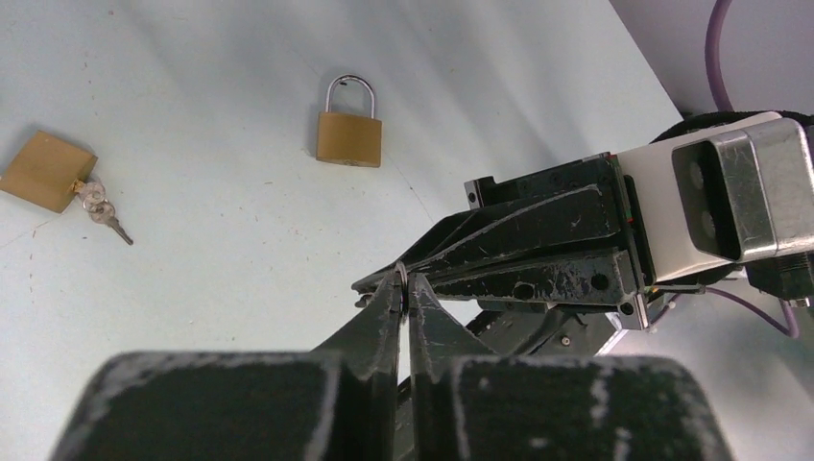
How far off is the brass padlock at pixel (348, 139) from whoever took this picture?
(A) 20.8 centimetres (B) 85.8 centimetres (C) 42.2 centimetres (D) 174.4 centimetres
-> C
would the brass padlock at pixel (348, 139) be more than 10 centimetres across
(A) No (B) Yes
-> A
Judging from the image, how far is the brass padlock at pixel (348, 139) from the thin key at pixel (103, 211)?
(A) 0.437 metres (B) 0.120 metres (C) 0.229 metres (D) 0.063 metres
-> C
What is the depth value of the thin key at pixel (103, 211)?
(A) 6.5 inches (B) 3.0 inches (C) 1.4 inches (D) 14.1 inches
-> D
